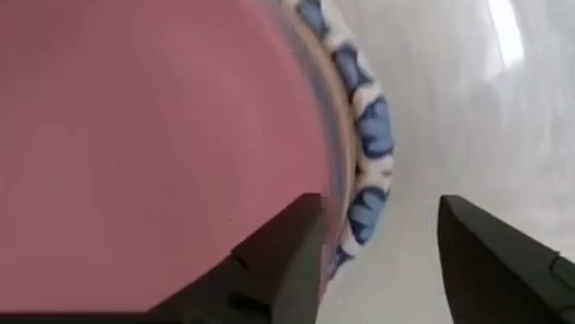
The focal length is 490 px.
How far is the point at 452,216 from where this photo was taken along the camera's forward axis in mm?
91

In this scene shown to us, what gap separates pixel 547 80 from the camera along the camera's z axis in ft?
0.764

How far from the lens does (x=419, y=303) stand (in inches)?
10.39

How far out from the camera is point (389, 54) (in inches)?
9.83

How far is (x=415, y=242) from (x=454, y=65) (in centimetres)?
9.7

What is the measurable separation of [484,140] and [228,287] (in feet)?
0.695

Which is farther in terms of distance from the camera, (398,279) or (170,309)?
(398,279)

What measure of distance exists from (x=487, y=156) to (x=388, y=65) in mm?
71

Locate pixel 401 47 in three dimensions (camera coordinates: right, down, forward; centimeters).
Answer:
(6.0, -6.1, 24.8)

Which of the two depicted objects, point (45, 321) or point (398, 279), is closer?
point (45, 321)

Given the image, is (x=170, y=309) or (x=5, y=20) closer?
(x=170, y=309)

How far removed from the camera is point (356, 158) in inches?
8.08

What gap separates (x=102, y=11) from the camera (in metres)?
0.164

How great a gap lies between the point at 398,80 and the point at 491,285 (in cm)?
18.8

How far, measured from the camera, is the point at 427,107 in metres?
0.249

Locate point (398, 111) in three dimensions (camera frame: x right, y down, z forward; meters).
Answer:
(0.059, -0.027, 0.253)

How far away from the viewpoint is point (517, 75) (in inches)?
9.29

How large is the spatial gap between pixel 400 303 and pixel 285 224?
0.662 feet

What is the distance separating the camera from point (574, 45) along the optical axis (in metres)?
0.227

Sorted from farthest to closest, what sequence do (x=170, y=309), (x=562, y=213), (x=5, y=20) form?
(x=562, y=213) → (x=5, y=20) → (x=170, y=309)

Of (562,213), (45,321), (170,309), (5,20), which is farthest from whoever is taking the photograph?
(562,213)

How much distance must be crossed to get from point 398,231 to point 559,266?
19.5cm

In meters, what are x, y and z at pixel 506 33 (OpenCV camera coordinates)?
(0.112, -0.065, 0.234)
